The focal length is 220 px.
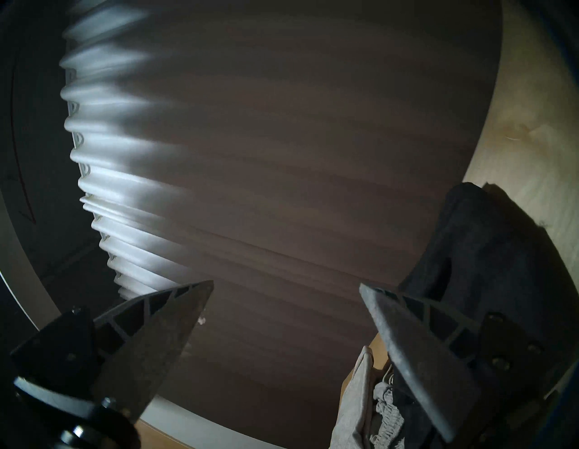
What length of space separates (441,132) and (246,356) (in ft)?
6.707

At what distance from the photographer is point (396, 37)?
1.937 feet

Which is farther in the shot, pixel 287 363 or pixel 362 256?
pixel 287 363

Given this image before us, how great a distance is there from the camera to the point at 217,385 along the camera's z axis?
6.582ft

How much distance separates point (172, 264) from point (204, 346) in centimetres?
99.5

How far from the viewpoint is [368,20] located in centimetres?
58.9

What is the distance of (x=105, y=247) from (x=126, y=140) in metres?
1.102

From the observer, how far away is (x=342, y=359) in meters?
1.443

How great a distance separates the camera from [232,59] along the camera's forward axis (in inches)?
30.61

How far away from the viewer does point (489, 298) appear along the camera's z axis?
160 mm

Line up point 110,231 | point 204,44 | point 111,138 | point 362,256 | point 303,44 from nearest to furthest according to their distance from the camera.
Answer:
point 303,44, point 204,44, point 362,256, point 111,138, point 110,231

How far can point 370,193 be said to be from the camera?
0.883 metres

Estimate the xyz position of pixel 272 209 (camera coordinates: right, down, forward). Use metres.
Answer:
(-0.068, -0.065, 1.066)

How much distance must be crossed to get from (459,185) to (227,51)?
0.916 meters

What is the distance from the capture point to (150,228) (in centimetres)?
138.6

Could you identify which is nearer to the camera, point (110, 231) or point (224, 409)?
point (110, 231)

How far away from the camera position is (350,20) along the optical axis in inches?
23.76

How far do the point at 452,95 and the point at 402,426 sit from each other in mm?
893

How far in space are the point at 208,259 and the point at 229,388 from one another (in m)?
1.555

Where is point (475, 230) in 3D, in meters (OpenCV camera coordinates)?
(0.186, 0.007, 0.193)

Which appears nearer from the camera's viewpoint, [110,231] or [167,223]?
[167,223]

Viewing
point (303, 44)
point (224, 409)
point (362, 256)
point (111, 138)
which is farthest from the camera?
point (224, 409)

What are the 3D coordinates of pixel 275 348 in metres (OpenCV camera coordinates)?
(-0.079, 0.947, 1.603)
